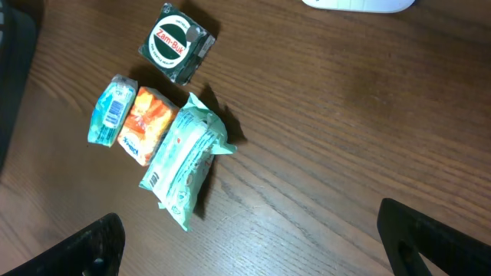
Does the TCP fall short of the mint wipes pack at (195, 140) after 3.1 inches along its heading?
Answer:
Yes.
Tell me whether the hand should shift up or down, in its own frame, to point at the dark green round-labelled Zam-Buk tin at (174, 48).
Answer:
To aim directly at the dark green round-labelled Zam-Buk tin at (174, 48), the end effector must shift, in its own frame, up.
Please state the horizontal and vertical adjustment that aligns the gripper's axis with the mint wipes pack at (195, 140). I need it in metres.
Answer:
The in-plane displacement from the gripper axis to the mint wipes pack at (195, 140) amounts to 0.046 metres left and 0.031 metres down.
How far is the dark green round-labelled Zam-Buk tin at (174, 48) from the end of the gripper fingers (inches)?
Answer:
The Euclidean distance from the gripper fingertips to the dark green round-labelled Zam-Buk tin at (174, 48) is 8.7 inches.
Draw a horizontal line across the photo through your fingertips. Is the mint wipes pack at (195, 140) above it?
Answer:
Yes.
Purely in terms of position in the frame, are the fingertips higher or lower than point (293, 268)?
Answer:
The fingertips are higher in the frame.
